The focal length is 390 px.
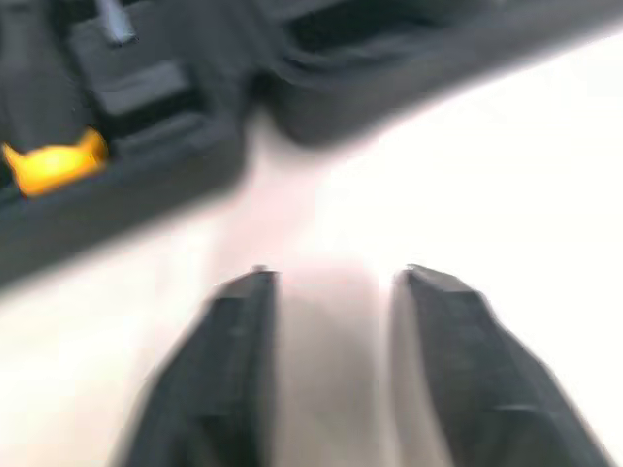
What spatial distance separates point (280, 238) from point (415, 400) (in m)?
0.053

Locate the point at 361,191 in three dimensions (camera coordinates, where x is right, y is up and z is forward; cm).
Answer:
(1.4, 1.2, 11.4)

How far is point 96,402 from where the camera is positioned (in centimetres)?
9.2

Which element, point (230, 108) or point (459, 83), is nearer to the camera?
point (230, 108)

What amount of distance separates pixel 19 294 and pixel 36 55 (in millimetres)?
74

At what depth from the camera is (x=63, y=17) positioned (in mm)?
130

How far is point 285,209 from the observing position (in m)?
0.113

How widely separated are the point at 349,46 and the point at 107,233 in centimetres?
8.7

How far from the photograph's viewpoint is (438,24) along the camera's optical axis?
11.5 centimetres

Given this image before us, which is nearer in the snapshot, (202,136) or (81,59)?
(202,136)

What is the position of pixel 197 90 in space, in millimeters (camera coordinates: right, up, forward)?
(-33, 41, 114)

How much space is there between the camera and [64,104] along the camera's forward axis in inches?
4.45

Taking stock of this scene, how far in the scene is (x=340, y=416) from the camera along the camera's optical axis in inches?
3.52

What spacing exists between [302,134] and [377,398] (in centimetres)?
7.5

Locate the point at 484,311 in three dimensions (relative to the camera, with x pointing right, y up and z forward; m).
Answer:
(0.031, -0.014, 0.070)

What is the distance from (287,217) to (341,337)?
0.036m

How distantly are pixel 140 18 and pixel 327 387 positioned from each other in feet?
0.420

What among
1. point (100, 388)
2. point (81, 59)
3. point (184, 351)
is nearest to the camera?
point (184, 351)

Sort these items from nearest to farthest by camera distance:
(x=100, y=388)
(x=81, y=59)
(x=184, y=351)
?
(x=184, y=351), (x=100, y=388), (x=81, y=59)

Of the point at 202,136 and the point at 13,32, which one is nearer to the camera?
the point at 202,136

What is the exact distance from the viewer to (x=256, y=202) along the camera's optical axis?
0.374 feet

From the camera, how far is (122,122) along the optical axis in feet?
0.372

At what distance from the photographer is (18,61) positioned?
122 millimetres
